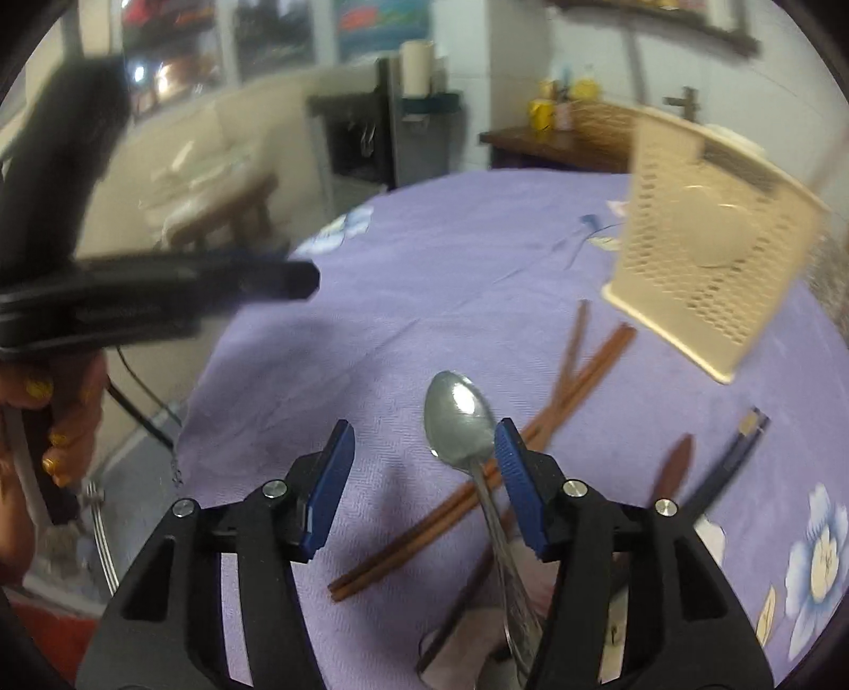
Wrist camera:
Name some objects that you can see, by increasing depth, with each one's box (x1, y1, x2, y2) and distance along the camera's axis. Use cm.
1. black chopstick: [415, 548, 494, 676], 11.5 cm
2. brown wooden chopstick: [328, 324, 636, 601], 13.8 cm
3. metal spoon: [424, 371, 542, 677], 15.5 cm
4. wicker basket: [572, 100, 639, 160], 55.9 cm
5. wooden shelf: [479, 126, 629, 173], 73.1 cm
6. yellow bottle: [569, 68, 601, 100], 75.1 cm
7. yellow bottle: [529, 98, 556, 132], 84.0 cm

